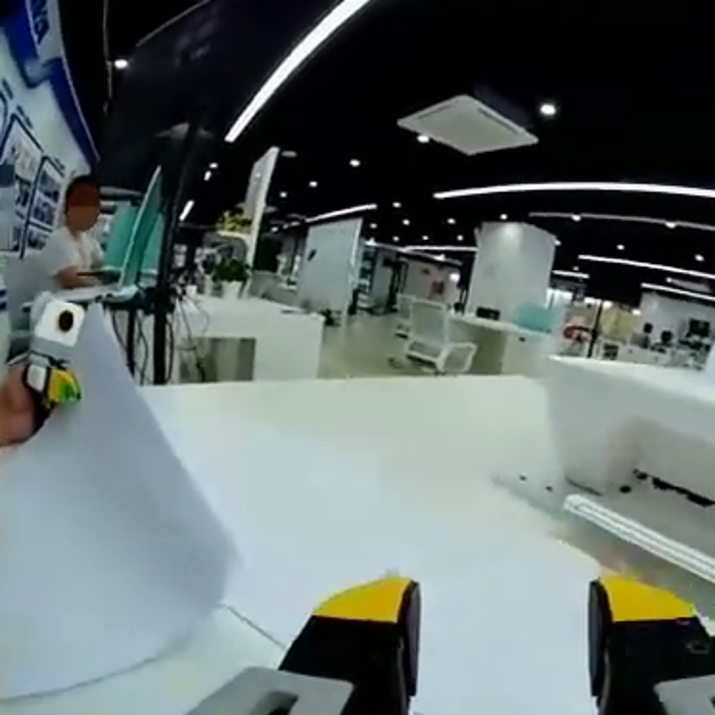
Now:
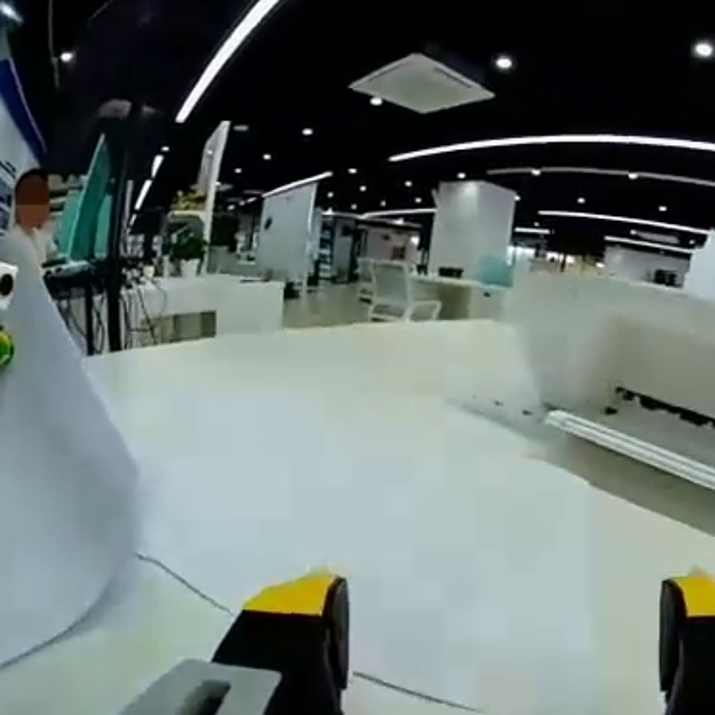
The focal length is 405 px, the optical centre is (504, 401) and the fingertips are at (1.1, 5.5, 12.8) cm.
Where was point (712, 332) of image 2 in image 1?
out of view
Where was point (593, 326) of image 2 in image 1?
[613, 421]
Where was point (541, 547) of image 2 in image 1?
[549, 620]
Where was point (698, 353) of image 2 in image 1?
[705, 447]
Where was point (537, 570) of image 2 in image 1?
[544, 639]
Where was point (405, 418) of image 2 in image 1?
[440, 489]
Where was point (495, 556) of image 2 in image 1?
[510, 626]
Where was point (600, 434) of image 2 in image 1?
[612, 521]
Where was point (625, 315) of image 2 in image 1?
[643, 414]
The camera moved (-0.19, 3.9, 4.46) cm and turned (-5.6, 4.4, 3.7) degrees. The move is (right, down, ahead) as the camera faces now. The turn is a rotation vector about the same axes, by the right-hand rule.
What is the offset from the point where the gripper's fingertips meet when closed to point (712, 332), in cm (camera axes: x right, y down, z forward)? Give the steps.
In image 1: out of view, so can't triangulate
Estimated depth ≈ 27.7 cm
Right of the camera ≈ 15.9 cm
Down from the camera ≈ -5.2 cm
Offset = (right, down, depth) − fingertips = (15.9, -5.2, 27.7) − (1.1, 5.5, 12.8) = (14.8, -10.7, 14.9) cm
Between the fingers? no
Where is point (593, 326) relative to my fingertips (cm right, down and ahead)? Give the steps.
In image 1: (613, 421)
Lens distortion: small
With the camera's turn undone = (613, 421) rotated by (5.6, -4.4, -3.7) degrees = (580, 375)
Disparity in y = 375 − 326 = 49 px
Pixels from centre = 375 − 401 = -26 px
Depth = (focal length × move down − pixels from centre × move ahead) ÷ disparity = (405 × 3.9 − (-26) × 4.46) ÷ 49 = (1579.5 − (-115.96)) ÷ 49 = 1695.46 ÷ 49 = 34.6 cm
Right of the camera ≈ 7.8 cm
Down from the camera ≈ -6.6 cm
Offset = (right, down, depth) − fingertips = (7.8, -6.6, 34.6) − (1.1, 5.5, 12.8) = (6.7, -12.1, 21.8) cm
Between the fingers? no
